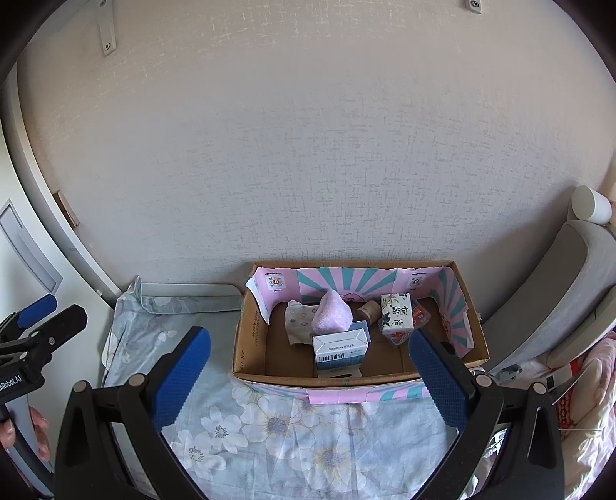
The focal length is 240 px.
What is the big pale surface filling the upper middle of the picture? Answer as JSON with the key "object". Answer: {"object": "wall"}
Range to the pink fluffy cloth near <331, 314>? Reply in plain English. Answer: Approximately 28.7 cm.
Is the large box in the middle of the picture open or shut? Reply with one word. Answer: Open
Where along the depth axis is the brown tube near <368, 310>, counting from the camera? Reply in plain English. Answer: Roughly 32.8 cm.
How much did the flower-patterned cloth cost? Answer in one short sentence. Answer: I can't tell from the photo what the cloth cost.
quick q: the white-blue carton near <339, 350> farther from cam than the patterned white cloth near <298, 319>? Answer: nope
